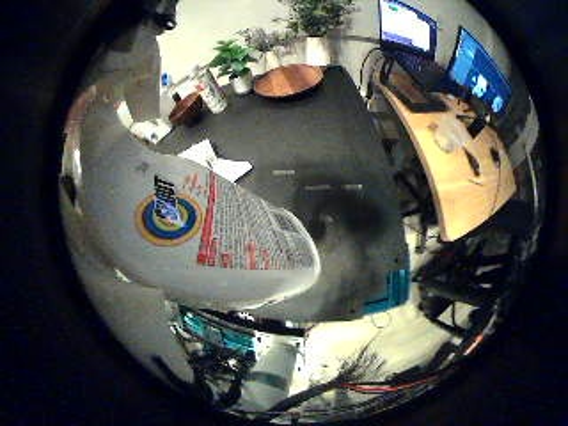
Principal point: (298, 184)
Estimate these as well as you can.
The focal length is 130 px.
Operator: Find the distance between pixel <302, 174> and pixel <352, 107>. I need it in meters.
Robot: 0.278 meters
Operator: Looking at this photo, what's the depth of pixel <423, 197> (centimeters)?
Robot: 87.0 centimeters
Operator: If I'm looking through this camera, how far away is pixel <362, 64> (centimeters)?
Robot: 39.2 centimeters
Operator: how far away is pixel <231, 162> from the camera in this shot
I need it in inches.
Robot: 12.1 inches
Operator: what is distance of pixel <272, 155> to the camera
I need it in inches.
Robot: 13.0 inches
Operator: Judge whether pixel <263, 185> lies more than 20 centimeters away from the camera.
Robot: Yes
